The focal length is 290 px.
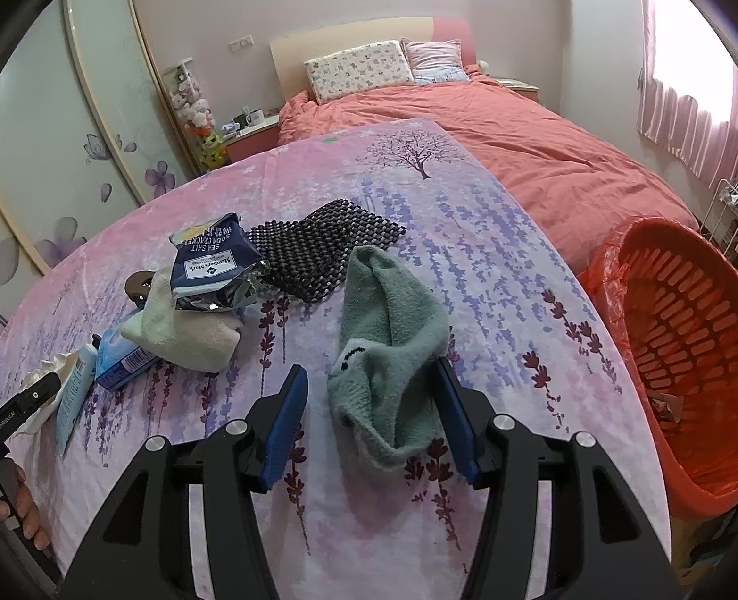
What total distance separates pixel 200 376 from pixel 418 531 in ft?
0.441

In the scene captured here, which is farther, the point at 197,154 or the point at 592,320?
the point at 197,154

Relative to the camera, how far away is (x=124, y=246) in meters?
0.279

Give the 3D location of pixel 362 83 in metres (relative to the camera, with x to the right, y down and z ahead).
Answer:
(-0.041, -1.335, 1.437)

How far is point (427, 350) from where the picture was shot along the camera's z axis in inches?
4.28

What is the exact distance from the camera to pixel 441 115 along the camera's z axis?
1060 mm

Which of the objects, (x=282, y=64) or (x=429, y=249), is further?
(x=282, y=64)

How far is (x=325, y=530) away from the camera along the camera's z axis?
86 mm

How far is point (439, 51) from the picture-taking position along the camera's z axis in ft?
4.621

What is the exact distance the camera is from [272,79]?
1.493 m

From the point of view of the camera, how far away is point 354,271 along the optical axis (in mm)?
138

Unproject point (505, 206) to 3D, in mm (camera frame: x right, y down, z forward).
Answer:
(99, -68, 188)

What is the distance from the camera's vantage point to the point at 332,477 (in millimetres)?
100

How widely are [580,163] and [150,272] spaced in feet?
3.557

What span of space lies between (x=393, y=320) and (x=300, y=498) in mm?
85

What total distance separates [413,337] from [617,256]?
0.171 metres

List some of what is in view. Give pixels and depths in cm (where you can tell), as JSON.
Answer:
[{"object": "orange basket", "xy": [678, 340]}, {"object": "coral duvet", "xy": [536, 137], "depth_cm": 81.8}, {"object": "green sock", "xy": [390, 350], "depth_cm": 11.0}, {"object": "dark blue cracker bag", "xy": [213, 269], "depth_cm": 13.2}, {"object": "black mesh mat", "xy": [315, 241]}, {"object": "cream sock", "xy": [183, 326], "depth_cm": 12.5}]

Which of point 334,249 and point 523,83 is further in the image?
point 523,83
